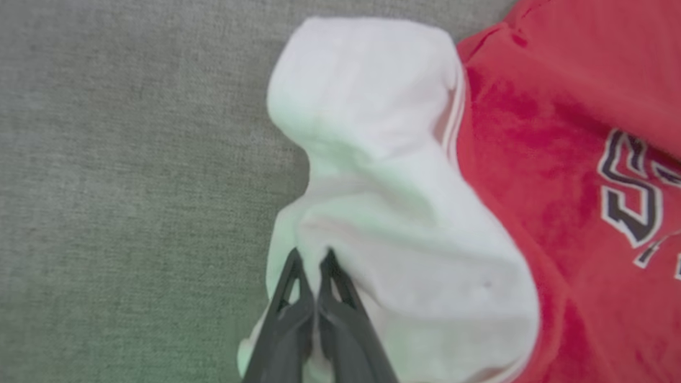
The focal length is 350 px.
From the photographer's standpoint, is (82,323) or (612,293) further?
(612,293)

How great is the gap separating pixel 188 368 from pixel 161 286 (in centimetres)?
2.9

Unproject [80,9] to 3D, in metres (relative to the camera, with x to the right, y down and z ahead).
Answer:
(-0.090, -0.063, 0.115)

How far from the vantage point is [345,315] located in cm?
7.3

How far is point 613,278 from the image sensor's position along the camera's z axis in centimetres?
15.0

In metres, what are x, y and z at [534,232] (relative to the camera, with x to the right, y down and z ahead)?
(0.077, 0.016, 0.144)

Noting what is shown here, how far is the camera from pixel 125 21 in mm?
118

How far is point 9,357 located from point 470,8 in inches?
8.42

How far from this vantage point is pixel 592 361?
0.14 meters

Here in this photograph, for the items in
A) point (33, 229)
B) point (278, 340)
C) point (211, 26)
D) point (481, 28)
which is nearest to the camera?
point (278, 340)

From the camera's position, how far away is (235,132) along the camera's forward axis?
0.396ft

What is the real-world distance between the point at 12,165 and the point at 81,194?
0.02 metres

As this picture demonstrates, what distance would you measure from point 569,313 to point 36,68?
21.2cm

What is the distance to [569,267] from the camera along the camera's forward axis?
0.14m

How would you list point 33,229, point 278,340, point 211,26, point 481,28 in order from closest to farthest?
point 278,340 < point 33,229 < point 211,26 < point 481,28

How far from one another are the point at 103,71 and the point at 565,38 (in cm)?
19.0

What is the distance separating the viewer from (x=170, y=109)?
11.6 cm

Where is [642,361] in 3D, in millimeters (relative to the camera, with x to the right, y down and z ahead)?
(129, 73, 151)

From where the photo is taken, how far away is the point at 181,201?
0.371ft

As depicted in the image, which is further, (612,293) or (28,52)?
(612,293)

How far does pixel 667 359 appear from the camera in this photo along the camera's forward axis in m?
0.15

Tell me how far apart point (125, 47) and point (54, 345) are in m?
0.10

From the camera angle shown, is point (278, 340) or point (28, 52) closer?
point (278, 340)
